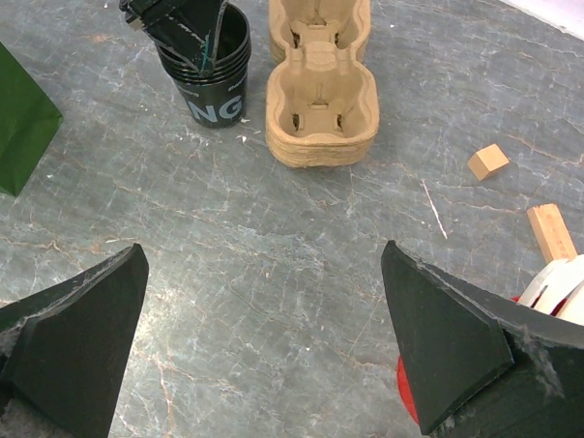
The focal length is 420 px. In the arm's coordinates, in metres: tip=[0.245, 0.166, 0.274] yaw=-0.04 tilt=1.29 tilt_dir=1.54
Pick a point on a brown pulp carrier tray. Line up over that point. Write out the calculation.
Brown pulp carrier tray: at (322, 92)
Where the gripper would land: (273, 336)
Gap right in the picture ≈ 0.053 m
Gap up in the picture ≈ 0.237 m
Picture right, in the arm's axes = (cos(yaw), sin(yaw)) = (cos(-0.04), sin(-0.04)) = (0.999, -0.040)
Picture up, in the arm's axes = (-sin(yaw), cos(yaw)) = (0.040, 0.999)
Move = gap right × picture right + gap up × picture up = 0.053 × (0.999, -0.040) + 0.237 × (0.040, 0.999) = (0.062, 0.235) m
Target = tip + move = (0.245, 0.166) + (0.062, 0.235) = (0.307, 0.401) m
Distance to move = √(0.062² + 0.235²) = 0.243 m
Lined up before moving (within 0.02 m)? 0.243 ≥ 0.02, so no
